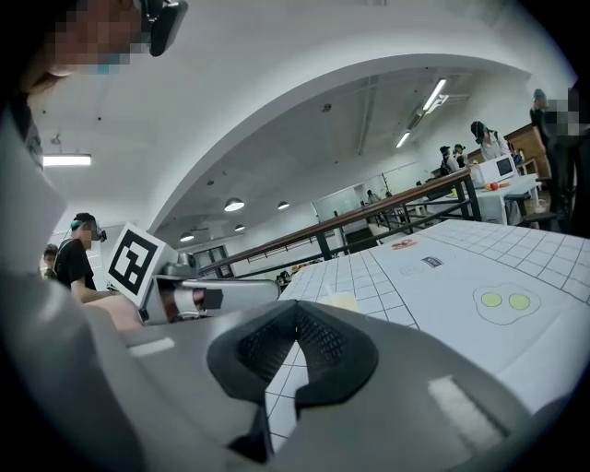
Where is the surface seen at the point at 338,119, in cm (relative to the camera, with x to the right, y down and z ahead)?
(112.5, -304.0, 303.0)

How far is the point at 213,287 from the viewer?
0.12 m

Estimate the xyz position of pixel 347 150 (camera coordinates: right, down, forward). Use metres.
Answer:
(1.963, -3.209, 4.793)

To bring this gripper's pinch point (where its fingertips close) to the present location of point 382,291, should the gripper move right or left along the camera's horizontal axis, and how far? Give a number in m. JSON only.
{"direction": "right", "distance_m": 0.251}

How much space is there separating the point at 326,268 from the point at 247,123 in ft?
4.62

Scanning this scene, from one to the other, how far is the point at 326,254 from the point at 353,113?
162.40 inches

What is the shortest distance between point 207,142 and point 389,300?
6.257ft

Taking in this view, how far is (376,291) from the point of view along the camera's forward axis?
1.167 feet

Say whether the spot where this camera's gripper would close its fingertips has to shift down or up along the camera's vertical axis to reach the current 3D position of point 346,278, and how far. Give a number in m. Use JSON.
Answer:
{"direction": "down", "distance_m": 0.128}

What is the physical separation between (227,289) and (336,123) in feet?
14.73

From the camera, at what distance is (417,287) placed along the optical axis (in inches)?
11.18

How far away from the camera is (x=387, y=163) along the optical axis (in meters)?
5.04

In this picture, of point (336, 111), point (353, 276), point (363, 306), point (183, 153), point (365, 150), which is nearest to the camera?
point (363, 306)

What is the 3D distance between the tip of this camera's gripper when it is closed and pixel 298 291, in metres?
0.49

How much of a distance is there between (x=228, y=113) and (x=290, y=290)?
1721mm

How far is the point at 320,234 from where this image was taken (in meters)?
1.02

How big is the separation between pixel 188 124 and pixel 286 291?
2397 millimetres

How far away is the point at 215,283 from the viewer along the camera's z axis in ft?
0.40

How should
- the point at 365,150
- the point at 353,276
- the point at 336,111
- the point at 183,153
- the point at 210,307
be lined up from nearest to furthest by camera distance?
the point at 210,307, the point at 353,276, the point at 183,153, the point at 336,111, the point at 365,150

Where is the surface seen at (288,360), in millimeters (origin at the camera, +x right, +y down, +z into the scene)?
(-18, 266, 229)

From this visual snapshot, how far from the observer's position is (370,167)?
5.36 metres

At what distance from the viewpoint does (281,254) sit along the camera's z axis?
713.6 centimetres

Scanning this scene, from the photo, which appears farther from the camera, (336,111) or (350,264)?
(336,111)

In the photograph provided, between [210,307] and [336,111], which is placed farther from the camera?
[336,111]

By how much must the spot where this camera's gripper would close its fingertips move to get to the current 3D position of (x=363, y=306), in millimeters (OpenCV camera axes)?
(183, 141, 215)

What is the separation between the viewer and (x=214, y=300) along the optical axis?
115mm

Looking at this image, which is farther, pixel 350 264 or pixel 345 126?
pixel 345 126
